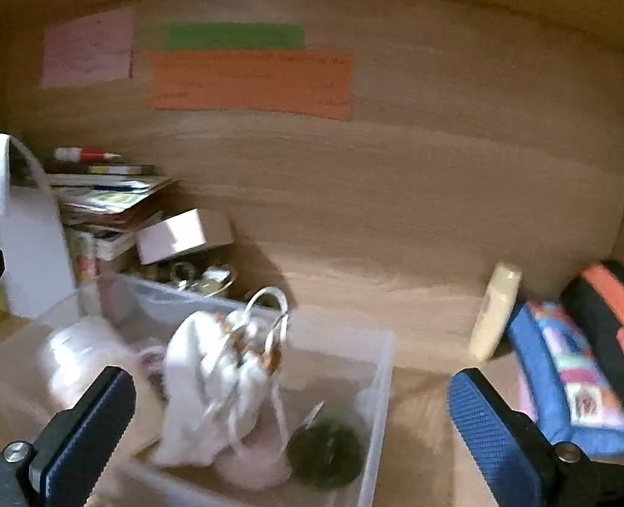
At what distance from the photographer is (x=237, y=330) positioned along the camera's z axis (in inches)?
7.93

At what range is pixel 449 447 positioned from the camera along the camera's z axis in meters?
0.253

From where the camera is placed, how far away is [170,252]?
33.0cm

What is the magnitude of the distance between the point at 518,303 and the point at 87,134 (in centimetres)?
52.0

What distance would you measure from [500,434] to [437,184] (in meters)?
0.303

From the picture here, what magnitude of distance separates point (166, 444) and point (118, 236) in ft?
0.708

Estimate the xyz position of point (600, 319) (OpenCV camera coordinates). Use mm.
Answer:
(249, 53, 249)

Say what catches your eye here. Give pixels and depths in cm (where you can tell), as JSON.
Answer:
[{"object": "cream tube", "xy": [494, 313], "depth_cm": 33.1}, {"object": "blue pouch", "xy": [576, 393], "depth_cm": 22.1}, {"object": "dark green bottle", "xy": [327, 450], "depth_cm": 17.3}, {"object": "black-orange case", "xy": [618, 338]}, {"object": "clear plastic bin", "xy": [372, 411]}, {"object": "white drawstring bag", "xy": [205, 393], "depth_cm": 17.7}]

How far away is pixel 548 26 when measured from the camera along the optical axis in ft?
0.851

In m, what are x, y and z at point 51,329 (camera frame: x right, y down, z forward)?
(-0.206, 0.059, 0.241)

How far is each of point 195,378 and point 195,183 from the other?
0.830 ft

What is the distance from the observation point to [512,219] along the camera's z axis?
34.4cm

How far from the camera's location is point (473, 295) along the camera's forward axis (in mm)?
380

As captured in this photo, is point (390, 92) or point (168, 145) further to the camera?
point (168, 145)

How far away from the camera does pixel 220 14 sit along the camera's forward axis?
310 mm

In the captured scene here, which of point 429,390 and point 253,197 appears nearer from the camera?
point 429,390

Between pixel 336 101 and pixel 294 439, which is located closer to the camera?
pixel 294 439

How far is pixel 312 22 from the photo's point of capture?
11.97 inches
